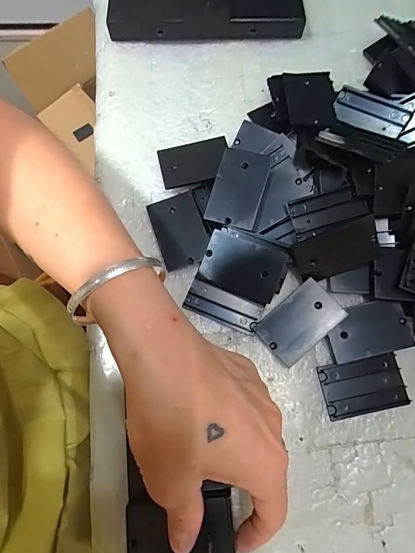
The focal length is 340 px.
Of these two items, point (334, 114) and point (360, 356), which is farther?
point (334, 114)

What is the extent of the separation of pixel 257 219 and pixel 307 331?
3.36 inches

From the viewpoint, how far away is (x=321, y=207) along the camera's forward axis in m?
0.24

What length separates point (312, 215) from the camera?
239 mm

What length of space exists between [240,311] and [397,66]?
228mm

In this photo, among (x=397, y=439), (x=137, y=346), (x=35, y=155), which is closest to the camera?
(x=137, y=346)

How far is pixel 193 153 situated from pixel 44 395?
22.7 centimetres

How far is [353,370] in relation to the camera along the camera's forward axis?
0.24m

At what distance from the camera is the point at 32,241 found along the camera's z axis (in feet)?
0.59

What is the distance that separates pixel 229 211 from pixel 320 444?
0.17 meters

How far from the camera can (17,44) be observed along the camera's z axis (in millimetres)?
1282

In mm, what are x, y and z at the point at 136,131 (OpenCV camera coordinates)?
(-58, -119, 281)

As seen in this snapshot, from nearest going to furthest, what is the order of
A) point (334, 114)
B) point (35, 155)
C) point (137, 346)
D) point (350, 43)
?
1. point (137, 346)
2. point (35, 155)
3. point (334, 114)
4. point (350, 43)

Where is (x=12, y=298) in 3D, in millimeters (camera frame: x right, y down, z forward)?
(-191, 22, 335)

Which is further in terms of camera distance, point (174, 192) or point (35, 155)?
point (174, 192)

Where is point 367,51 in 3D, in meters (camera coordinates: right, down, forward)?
(0.140, -0.196, 0.298)

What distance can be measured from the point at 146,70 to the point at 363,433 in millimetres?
336

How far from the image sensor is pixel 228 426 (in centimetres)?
15.4

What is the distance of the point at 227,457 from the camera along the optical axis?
0.15 m

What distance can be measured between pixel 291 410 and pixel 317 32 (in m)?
0.32

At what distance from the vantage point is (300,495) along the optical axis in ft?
0.72

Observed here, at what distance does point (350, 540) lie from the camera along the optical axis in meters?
0.21

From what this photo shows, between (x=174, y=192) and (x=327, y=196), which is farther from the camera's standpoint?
(x=174, y=192)
